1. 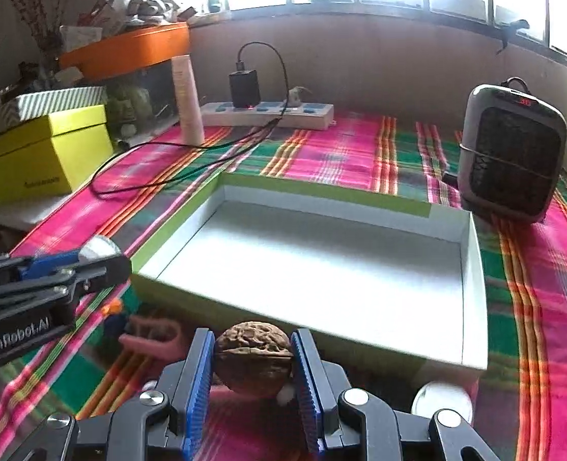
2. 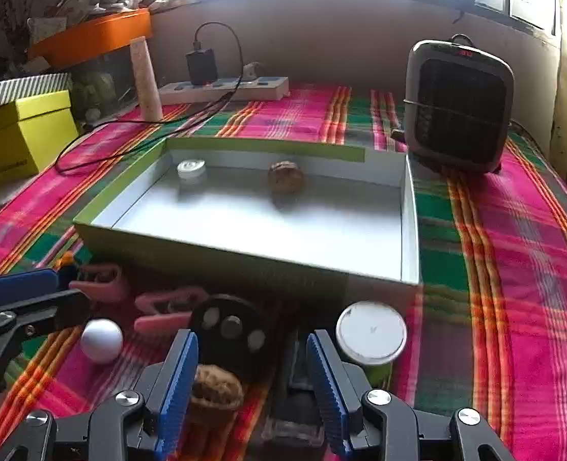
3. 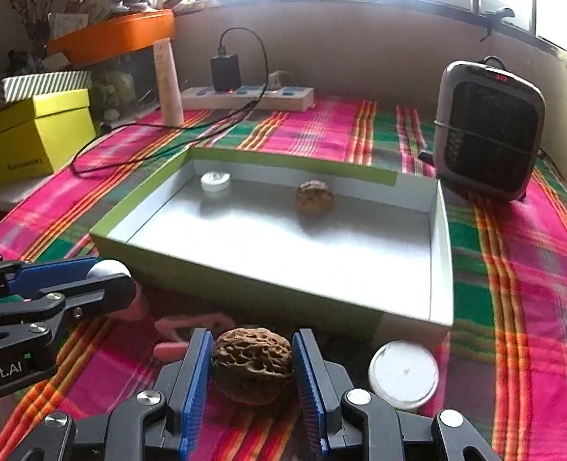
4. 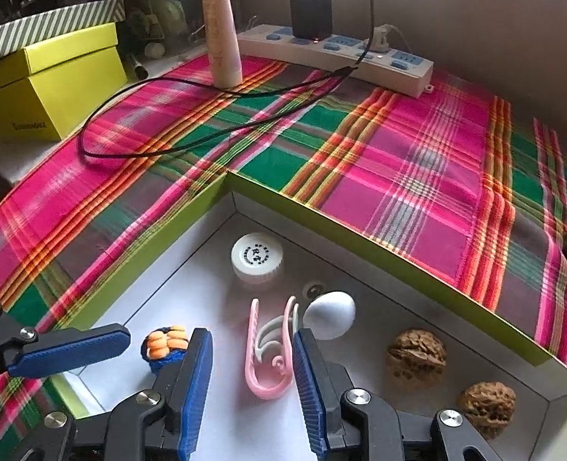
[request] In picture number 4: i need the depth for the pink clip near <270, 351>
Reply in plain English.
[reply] The pink clip near <270, 351> sits 134 millimetres from the camera.
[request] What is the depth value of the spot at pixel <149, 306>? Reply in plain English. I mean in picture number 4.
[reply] The distance from the camera to the spot at pixel <149, 306> is 161 millimetres.
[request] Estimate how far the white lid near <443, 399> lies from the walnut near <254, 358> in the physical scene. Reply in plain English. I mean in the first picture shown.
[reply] The 3D distance between the walnut near <254, 358> and the white lid near <443, 399> comes to 100 millimetres.
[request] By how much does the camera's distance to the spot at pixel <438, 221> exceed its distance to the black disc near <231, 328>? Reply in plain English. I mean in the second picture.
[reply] Behind the black disc near <231, 328>, at a greater camera distance, sits the spot at pixel <438, 221>, by 93 millimetres.
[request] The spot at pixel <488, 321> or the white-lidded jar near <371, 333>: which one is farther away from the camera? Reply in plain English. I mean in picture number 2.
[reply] Of the spot at pixel <488, 321> and the white-lidded jar near <371, 333>, the camera is farther from the spot at pixel <488, 321>.
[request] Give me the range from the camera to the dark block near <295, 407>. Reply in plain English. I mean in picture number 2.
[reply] The image puts the dark block near <295, 407> at a depth of 118 millimetres.
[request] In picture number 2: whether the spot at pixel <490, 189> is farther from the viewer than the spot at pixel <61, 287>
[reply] Yes
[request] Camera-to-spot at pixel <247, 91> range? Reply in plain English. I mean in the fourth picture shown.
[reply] The camera is separated from the spot at pixel <247, 91> by 306 millimetres.
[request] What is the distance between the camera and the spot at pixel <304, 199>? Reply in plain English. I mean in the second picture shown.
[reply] Along the camera's viewing axis, the spot at pixel <304, 199> is 262 millimetres out.
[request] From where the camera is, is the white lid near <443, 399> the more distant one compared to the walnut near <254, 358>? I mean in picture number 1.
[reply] Yes
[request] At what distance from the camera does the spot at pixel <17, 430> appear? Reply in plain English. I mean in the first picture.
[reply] The image puts the spot at pixel <17, 430> at a depth of 124 millimetres.
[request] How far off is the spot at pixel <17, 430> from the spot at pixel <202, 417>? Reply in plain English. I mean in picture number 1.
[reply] As the crow flies, the spot at pixel <202, 417> to the spot at pixel <17, 430> is 186 millimetres.
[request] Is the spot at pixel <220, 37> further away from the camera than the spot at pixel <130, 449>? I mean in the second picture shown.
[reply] Yes
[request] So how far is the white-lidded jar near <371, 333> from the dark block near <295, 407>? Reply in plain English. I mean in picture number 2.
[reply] The distance from the white-lidded jar near <371, 333> to the dark block near <295, 407> is 48 millimetres.
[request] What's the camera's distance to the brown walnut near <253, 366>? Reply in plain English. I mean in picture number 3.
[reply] From the lens, the brown walnut near <253, 366> is about 101 millimetres away.
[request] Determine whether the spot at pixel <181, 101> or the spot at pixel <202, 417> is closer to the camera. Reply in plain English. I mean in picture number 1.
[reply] Weighing the spot at pixel <181, 101> against the spot at pixel <202, 417> for camera distance, the nearer is the spot at pixel <202, 417>.
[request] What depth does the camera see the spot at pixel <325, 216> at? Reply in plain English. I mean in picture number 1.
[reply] The spot at pixel <325, 216> has a depth from the camera of 289 millimetres.
